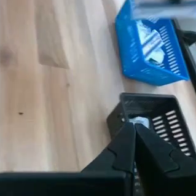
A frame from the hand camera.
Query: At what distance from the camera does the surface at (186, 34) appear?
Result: 48.7 centimetres
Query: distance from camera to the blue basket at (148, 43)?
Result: 33.4 centimetres
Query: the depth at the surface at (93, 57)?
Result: 30.1 centimetres
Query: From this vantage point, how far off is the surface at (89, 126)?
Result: 24.7 centimetres
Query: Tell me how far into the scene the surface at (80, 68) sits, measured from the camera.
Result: 27.8 centimetres
